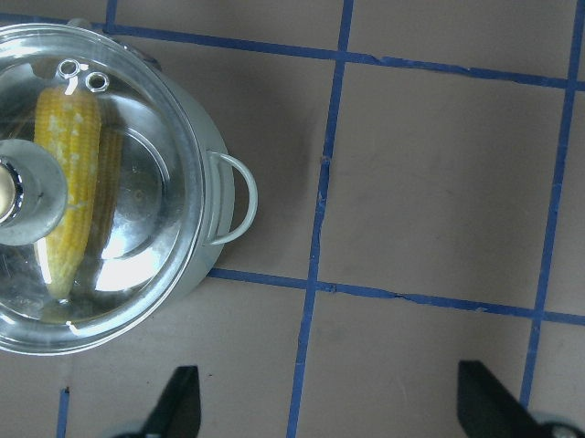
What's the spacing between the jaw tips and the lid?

31.1 cm.

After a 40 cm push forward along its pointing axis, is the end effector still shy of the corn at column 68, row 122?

No

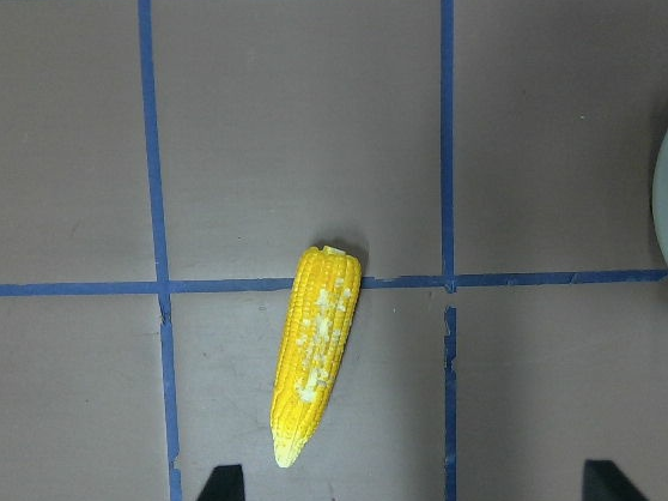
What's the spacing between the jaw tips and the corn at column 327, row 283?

26.6 cm.

